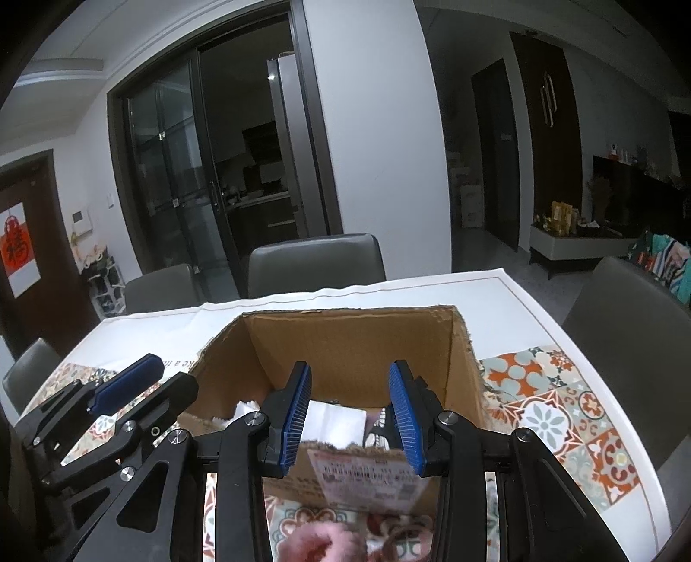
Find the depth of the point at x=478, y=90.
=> 7.2 ft
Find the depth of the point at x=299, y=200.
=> 5.1 ft
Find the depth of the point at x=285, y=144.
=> 4.5 ft
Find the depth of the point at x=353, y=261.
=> 2.1 ft
